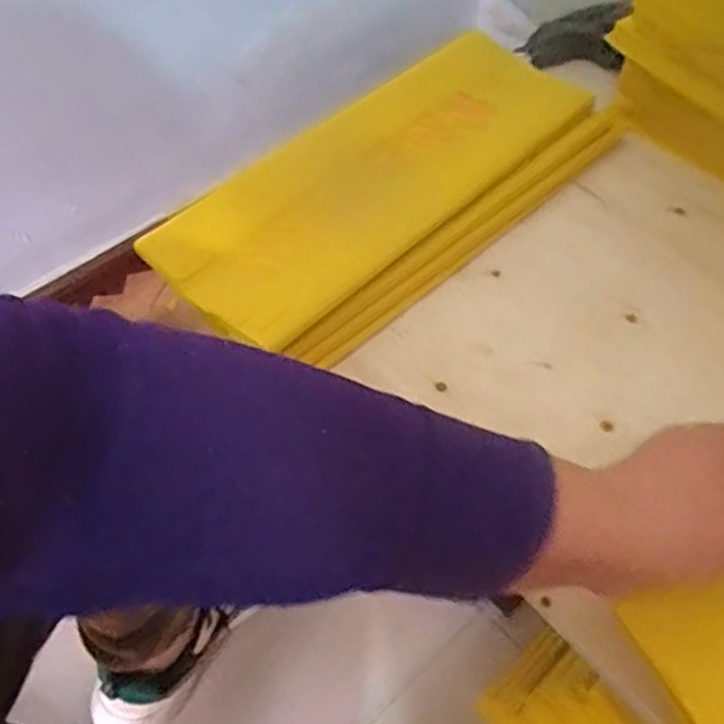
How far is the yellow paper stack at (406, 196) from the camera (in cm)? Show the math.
Edge pixels: (215, 322), (569, 83)
Actual span ≈ 32.0 cm
Apparent span = √((569 - 215)² + (322 - 83)²) = 427 px
Focal length ≈ 730 px
Distance = focal length × actual span / apparent span = 730 × 32.0 / 427 = 54.7 cm
